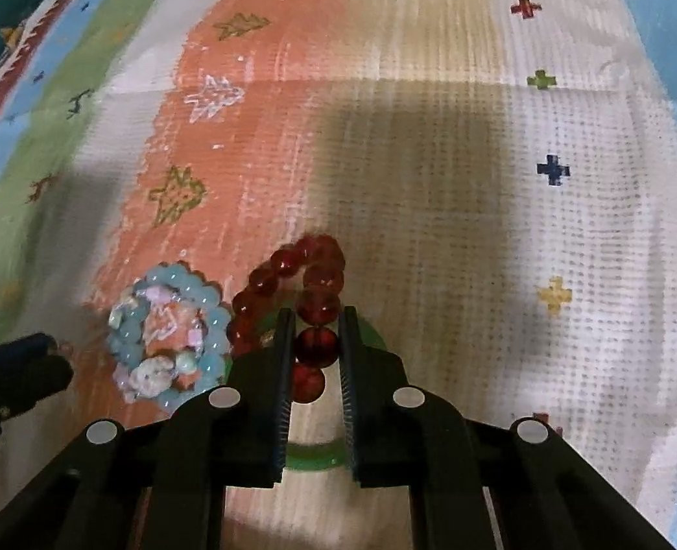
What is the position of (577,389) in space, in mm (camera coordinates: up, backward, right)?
(-49, -137, 97)

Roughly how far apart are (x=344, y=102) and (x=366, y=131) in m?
0.024

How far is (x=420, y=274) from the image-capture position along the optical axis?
16.7 cm

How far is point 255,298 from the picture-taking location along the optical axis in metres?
0.175

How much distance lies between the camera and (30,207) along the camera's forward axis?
23.7 cm

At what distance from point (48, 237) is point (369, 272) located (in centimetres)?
22.0

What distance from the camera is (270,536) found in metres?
0.148

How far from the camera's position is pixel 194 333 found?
0.180 meters

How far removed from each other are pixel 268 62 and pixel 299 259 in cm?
13.5

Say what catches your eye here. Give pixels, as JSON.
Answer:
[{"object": "red beaded bracelet", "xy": [318, 307]}]

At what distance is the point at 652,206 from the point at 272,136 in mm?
198

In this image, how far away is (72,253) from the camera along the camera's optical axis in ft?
0.698

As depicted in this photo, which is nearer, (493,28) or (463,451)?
(463,451)

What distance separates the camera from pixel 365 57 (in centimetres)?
20.4

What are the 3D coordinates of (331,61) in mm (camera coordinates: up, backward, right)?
(124, -209, -4)

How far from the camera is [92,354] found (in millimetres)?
189

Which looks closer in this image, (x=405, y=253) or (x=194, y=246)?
(x=405, y=253)

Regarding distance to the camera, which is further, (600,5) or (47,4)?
(47,4)
